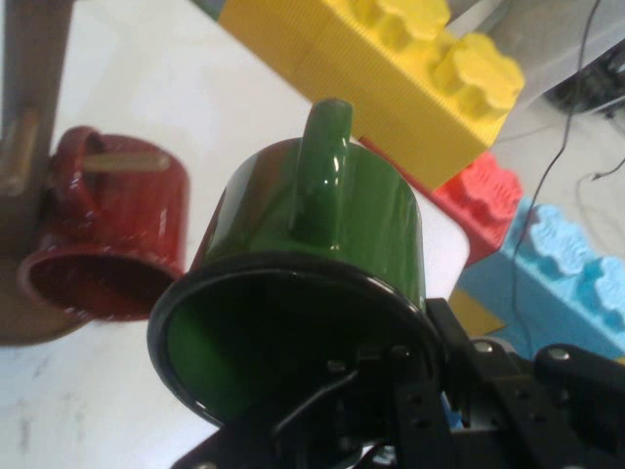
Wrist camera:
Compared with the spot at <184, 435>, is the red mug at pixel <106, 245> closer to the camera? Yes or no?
Yes.
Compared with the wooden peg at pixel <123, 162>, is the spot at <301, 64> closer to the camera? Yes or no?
No.
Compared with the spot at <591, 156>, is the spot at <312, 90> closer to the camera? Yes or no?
Yes.
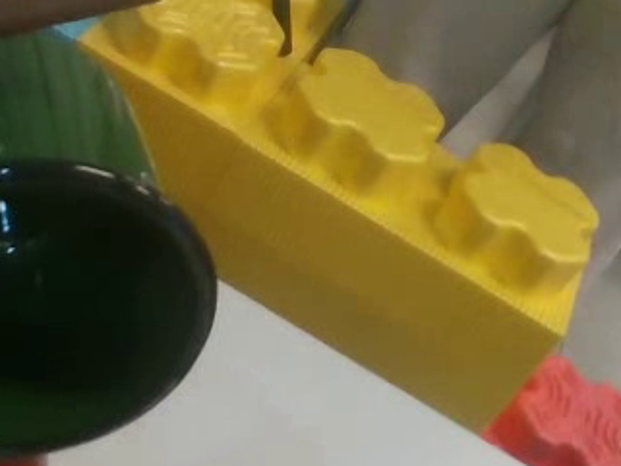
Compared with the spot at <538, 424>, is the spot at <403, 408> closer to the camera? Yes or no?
Yes.
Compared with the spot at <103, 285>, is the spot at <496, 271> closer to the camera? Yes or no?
No.
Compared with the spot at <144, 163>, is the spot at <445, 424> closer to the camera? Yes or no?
No.
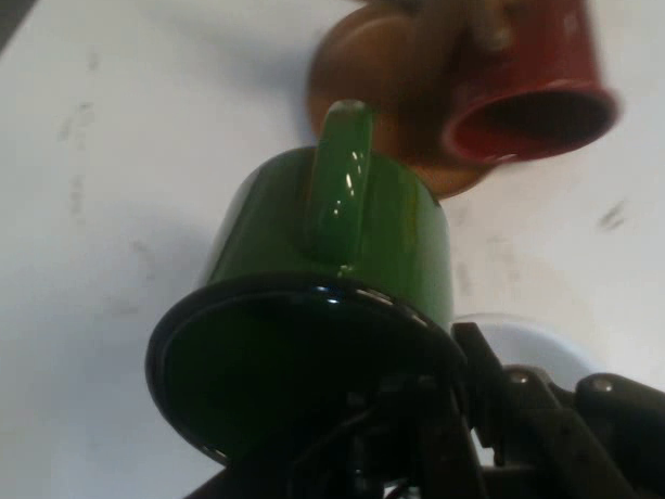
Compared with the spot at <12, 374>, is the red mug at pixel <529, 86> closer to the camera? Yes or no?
Yes.
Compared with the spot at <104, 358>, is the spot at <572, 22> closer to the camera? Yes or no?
Yes.
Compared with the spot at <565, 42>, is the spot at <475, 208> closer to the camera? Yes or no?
No.
